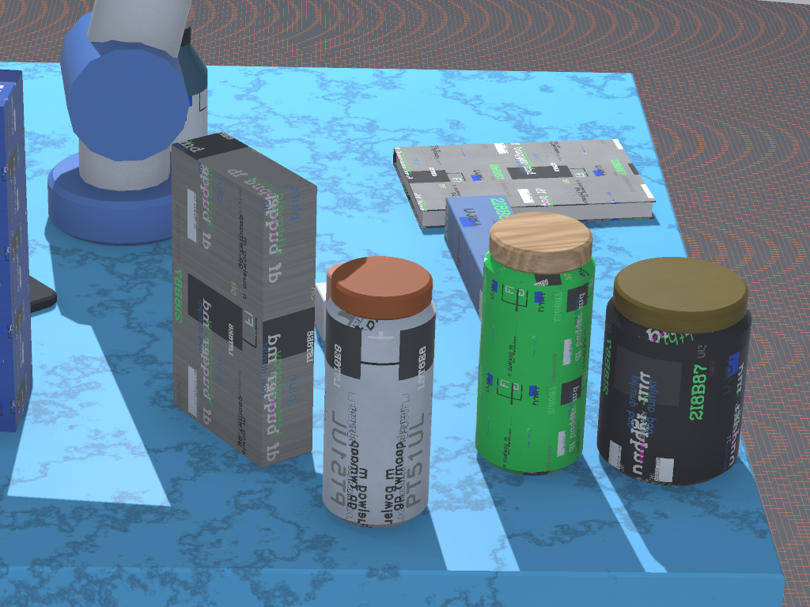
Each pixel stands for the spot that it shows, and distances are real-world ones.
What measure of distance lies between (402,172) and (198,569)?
0.589 metres

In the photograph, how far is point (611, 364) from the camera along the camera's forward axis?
1627 millimetres

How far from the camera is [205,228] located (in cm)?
162.8

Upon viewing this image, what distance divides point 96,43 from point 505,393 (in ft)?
1.510

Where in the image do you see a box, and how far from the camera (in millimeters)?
(244, 296), 1610 millimeters

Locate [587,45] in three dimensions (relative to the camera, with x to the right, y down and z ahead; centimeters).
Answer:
(31.1, -44.1, 455.2)

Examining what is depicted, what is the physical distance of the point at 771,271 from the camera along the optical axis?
3.752m

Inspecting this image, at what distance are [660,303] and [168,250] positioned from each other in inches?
18.27

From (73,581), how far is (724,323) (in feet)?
1.360

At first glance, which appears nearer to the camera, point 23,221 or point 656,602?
point 656,602

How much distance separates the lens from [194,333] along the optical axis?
1.670 m

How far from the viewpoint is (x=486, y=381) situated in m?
1.632

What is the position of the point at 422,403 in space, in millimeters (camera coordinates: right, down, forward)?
(10, 58, 1556)

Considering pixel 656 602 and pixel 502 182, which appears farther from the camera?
pixel 502 182

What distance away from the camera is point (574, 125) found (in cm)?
216.9

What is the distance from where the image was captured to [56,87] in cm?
220.9

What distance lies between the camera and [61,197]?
6.337 ft

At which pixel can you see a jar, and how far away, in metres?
[674, 371], 1.600 metres
